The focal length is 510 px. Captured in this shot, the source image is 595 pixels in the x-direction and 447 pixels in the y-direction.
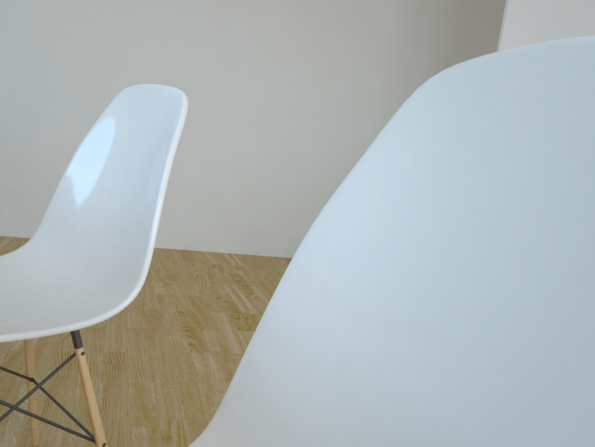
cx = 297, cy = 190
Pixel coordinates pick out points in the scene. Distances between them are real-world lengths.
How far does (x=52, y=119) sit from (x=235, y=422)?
3.15 metres

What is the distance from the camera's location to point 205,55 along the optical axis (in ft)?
11.3

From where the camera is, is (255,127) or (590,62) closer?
(590,62)

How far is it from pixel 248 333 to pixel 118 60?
2015 millimetres

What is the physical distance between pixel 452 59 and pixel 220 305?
2763 millimetres

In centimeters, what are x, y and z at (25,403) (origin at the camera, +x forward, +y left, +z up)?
(143, 76, -59)

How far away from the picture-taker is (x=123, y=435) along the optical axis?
1.35 metres

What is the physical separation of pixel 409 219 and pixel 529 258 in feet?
0.39

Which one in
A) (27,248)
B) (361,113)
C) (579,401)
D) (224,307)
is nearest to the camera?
(579,401)

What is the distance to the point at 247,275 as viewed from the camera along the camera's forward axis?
316cm

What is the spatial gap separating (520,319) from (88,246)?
0.99 metres

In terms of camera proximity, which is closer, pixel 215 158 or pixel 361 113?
pixel 215 158

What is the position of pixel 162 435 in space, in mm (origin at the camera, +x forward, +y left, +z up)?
(1378, 360, -654)

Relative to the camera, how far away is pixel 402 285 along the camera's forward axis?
0.37 m

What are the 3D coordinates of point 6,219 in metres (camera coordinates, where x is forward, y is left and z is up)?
(3.17, 1.80, -0.18)

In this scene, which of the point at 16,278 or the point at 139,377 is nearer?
the point at 16,278

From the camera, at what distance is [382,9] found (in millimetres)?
3825

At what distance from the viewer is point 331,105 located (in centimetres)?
379

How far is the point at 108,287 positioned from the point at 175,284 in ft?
5.91

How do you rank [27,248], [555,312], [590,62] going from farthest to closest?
[27,248] > [590,62] > [555,312]

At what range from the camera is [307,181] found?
3.80 m

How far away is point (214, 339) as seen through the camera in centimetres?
208

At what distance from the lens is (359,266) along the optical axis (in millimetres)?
417
